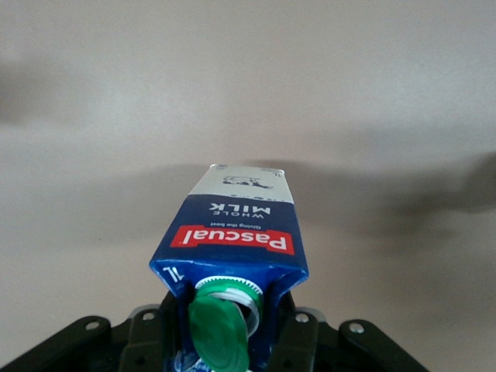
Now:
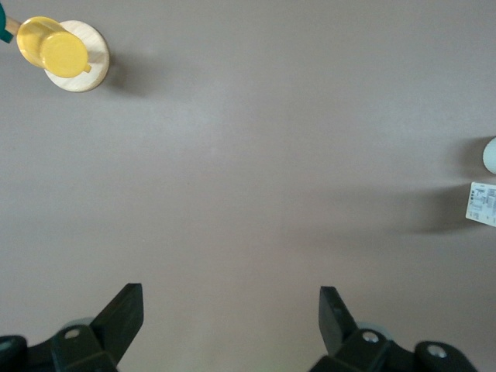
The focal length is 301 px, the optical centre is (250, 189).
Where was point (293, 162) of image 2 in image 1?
hidden
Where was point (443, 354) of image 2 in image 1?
on the gripper
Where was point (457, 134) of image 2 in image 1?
[466, 148]
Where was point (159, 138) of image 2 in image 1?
[46, 179]
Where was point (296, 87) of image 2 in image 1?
[233, 94]
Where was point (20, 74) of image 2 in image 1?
out of view
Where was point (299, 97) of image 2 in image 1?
[239, 108]
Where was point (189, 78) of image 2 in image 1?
[75, 90]
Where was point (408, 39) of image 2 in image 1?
[395, 10]
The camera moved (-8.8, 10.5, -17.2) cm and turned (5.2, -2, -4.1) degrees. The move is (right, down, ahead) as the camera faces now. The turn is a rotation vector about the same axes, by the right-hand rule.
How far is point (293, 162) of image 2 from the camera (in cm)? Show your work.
Same point in image 1: hidden, so can't triangulate
Estimated depth ≈ 58.5 cm
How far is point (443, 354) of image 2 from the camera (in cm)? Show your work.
Same point in image 1: it moves with the camera, so can't triangulate
Estimated depth ≈ 9.4 cm
